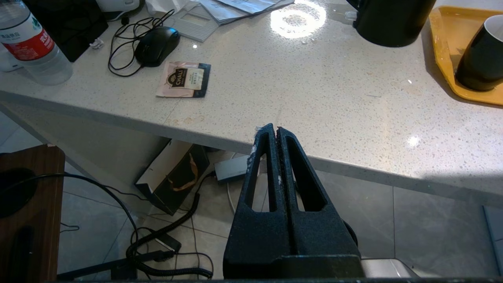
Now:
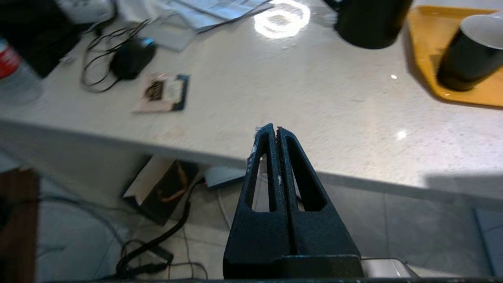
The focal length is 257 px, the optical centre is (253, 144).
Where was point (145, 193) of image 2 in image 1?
[157, 182]
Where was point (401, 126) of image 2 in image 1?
[417, 123]
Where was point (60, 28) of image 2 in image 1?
[90, 15]
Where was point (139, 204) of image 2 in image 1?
[151, 192]
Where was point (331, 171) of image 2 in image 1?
[346, 162]
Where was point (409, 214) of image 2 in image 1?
[418, 218]
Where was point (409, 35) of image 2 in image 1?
[429, 35]
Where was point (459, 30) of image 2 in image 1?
[481, 30]
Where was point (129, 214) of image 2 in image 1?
[142, 201]
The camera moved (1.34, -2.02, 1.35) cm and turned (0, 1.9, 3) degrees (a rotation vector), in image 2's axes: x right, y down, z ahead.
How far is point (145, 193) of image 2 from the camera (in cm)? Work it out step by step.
In image 1: (157, 182)
Lens distortion: small
Corrected for the turn = (157, 182) rotated by (0, -1.9, -3) degrees = (149, 188)
Disparity in y = 188 - 193 = -5 px, too small to triangulate
Estimated depth ~ 96.4 cm
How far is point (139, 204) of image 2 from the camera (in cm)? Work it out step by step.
In image 1: (151, 192)
Lens distortion: small
Corrected for the turn = (151, 192) rotated by (0, -1.9, -3) degrees = (144, 198)
Disparity in y = 198 - 204 = -6 px, too small to triangulate
Estimated depth ~ 95.1 cm
